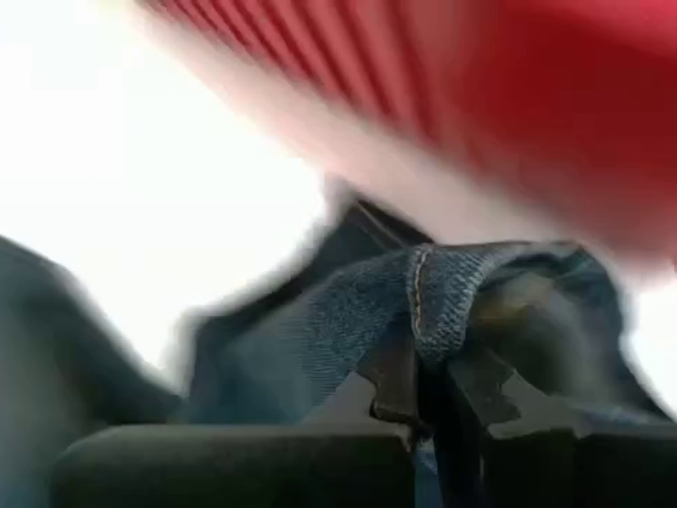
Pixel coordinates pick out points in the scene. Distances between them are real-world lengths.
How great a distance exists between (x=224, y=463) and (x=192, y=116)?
407mm

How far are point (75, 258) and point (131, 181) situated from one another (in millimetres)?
79

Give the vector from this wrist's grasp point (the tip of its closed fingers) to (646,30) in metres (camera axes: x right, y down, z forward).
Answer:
(0.076, -0.088, 0.025)

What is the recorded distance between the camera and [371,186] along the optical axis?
336 millimetres

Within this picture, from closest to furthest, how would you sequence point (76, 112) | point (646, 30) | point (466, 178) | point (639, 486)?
point (639, 486) < point (646, 30) < point (466, 178) < point (76, 112)

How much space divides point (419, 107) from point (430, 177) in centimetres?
7.5

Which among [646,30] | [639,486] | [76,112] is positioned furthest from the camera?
[76,112]

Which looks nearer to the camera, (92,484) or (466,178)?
(92,484)

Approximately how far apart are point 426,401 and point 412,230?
236 millimetres

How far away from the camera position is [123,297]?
1.210 ft

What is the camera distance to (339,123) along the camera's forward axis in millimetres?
359

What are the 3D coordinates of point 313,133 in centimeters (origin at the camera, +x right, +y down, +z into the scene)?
(-1.9, -9.5, 36.2)

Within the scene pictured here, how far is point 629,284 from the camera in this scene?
0.882 feet

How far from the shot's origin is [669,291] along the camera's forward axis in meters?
0.261

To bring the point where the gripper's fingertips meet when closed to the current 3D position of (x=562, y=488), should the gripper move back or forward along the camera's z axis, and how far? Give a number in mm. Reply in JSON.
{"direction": "back", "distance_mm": 69}

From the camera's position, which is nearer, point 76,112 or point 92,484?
point 92,484

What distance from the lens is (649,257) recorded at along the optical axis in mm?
249

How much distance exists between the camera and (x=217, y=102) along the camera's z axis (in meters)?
0.397

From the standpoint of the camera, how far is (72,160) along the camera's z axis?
16.72 inches

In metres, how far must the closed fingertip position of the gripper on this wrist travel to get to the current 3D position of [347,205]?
0.235

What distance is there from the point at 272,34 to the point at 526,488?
0.330 metres

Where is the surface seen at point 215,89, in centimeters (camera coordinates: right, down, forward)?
(-10.5, -14.2, 40.2)

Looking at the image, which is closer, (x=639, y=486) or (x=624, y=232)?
(x=639, y=486)

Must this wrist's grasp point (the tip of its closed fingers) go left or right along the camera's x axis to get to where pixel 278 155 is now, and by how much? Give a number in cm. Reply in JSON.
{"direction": "left", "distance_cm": 6.5}

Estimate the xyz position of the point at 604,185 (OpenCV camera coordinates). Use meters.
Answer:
(0.129, -0.033, 0.212)

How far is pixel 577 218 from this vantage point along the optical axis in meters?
0.261
